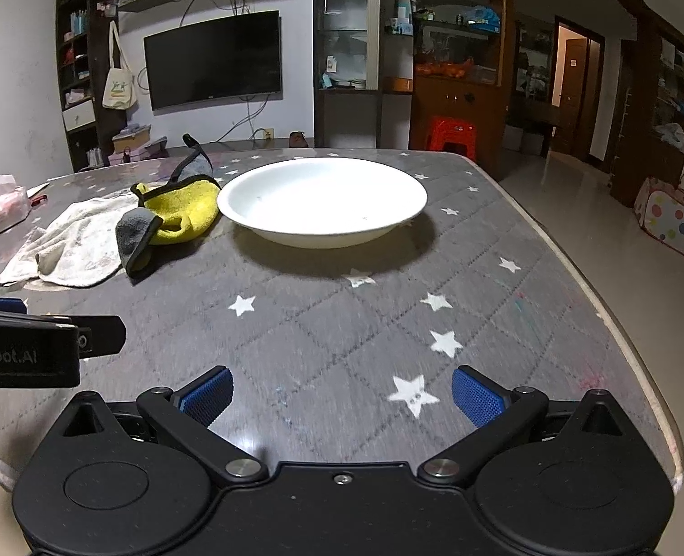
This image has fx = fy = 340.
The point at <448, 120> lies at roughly 1.97 m from the camera.
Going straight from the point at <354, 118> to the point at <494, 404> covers 2.32 m.
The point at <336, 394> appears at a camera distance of 0.19 m.
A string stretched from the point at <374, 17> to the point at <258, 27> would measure 0.84 m.
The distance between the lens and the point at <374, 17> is 1.51 m.
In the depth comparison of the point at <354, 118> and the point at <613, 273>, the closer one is the point at <613, 273>.
